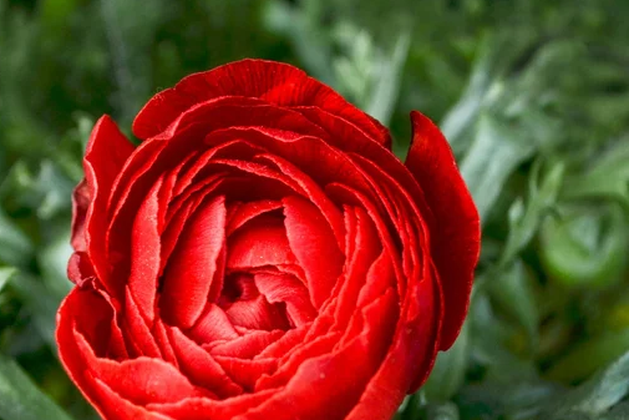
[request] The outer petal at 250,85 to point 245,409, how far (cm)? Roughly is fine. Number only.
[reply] 4
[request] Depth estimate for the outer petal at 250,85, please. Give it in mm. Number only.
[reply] 182
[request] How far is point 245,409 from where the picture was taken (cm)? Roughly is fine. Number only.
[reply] 17
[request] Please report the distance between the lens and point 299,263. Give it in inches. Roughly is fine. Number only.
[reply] 7
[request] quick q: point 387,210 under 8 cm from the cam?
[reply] no
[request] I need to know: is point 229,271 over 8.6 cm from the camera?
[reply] yes
